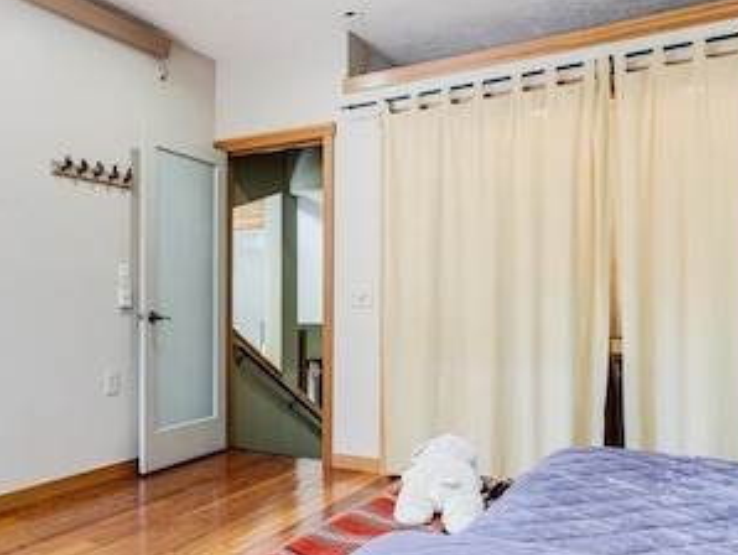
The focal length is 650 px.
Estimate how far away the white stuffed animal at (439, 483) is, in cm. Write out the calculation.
Opposite edges: (448, 434), (448, 533)
Real size ≈ 31.5 cm
Size in the image = 533 - 434 = 99 px
Distance from the camera = focal length × real size / size in the image = 650 × 31.5 / 99 = 206.8 cm
